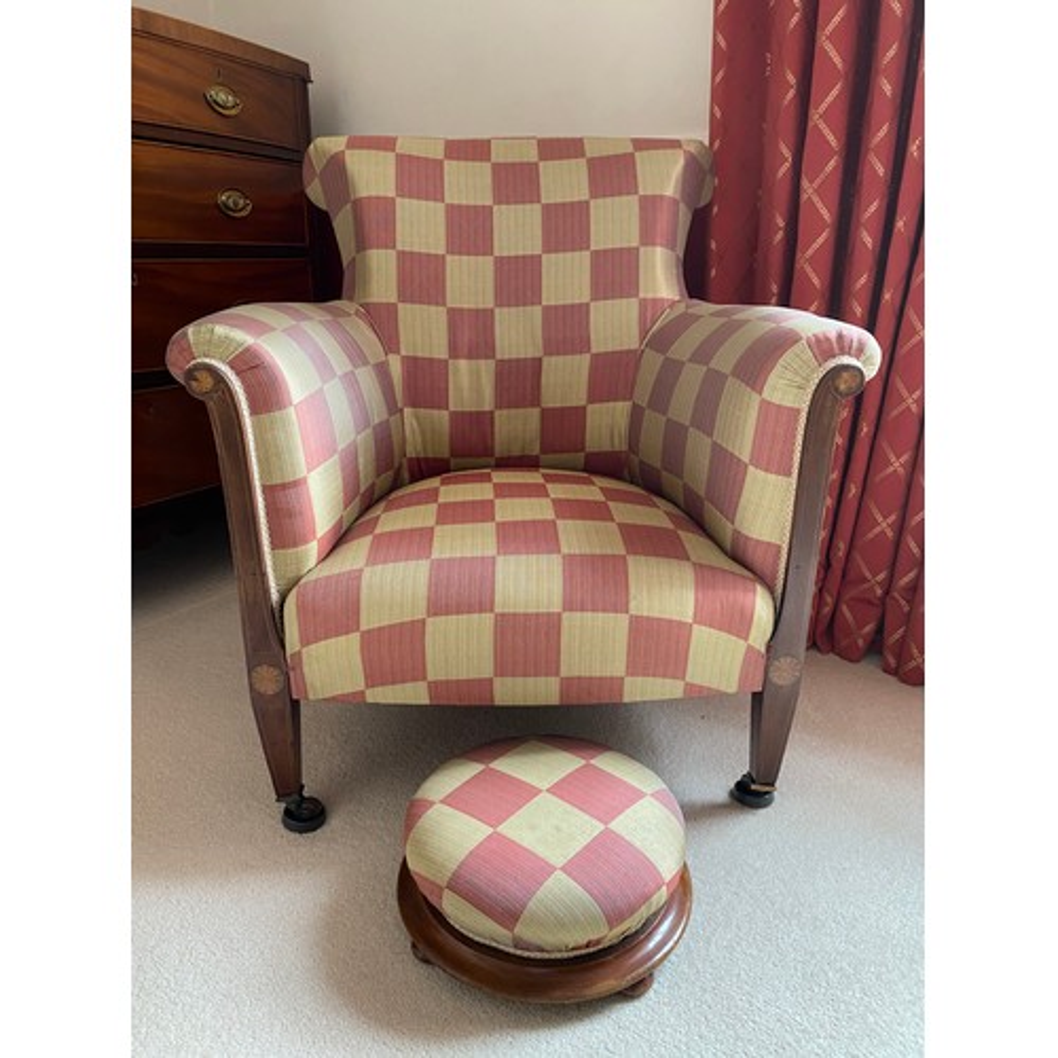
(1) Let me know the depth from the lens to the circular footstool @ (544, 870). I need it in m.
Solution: 1.276 meters
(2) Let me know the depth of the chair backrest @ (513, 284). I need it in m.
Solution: 1.759 meters
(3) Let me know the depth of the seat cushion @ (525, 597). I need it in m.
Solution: 1.401 meters
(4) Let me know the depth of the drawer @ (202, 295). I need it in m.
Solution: 2.023 meters
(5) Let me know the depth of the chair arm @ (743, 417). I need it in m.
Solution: 1.441 meters
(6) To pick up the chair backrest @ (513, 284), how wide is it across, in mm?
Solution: 532 millimeters
